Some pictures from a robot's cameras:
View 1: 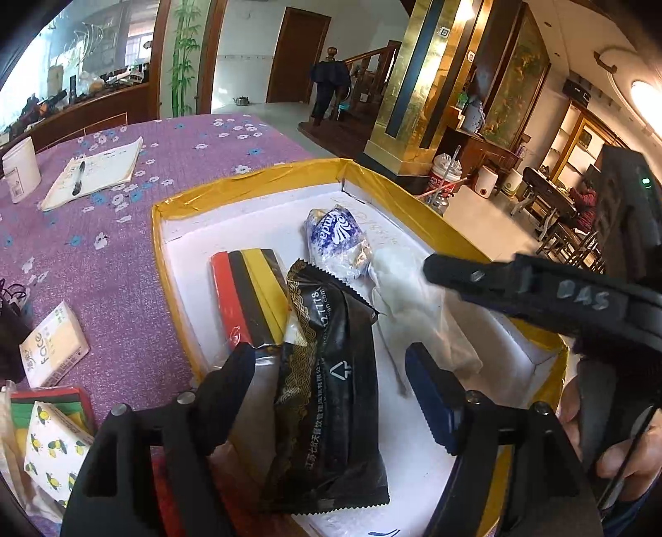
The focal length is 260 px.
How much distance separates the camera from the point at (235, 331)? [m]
0.14 meters.
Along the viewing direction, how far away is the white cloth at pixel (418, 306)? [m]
0.17 meters.
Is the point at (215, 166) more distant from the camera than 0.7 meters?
No.
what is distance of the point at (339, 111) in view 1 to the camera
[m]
2.77 meters.
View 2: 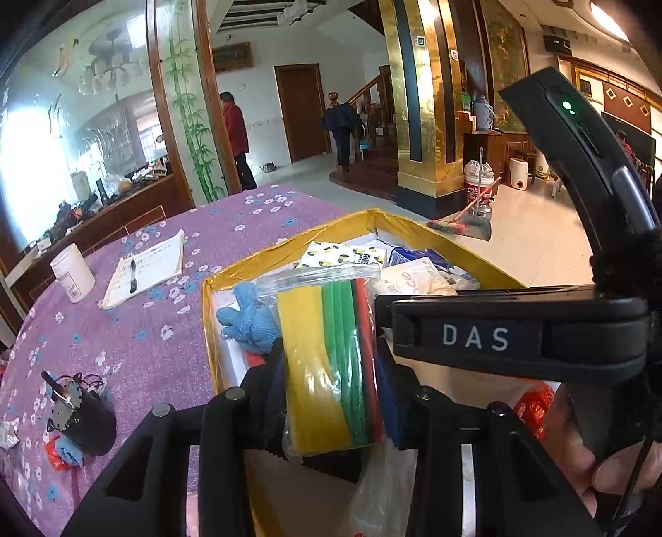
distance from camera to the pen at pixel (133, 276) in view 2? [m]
0.36 meters.
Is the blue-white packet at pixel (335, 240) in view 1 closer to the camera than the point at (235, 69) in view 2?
Yes.
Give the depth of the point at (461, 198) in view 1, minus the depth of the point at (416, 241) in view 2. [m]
2.30 meters.
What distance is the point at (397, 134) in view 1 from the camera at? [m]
1.73 meters.
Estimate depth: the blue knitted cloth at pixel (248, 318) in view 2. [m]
0.16 meters.
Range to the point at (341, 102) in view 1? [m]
2.67 meters.
